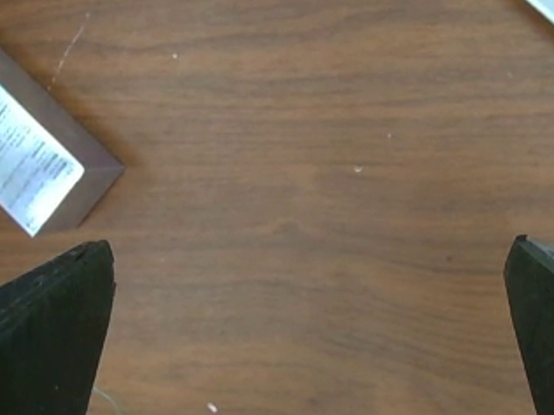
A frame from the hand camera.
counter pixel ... (318, 196)
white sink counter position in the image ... not found
